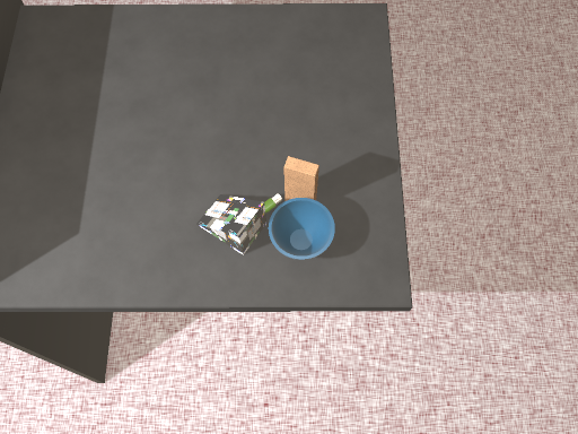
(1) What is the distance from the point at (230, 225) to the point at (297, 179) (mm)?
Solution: 126 millimetres
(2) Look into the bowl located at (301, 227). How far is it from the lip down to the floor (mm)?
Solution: 51 millimetres
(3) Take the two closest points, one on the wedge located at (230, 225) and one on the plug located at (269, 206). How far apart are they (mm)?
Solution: 12 millimetres
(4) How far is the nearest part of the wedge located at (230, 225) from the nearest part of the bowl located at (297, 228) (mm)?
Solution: 13 millimetres
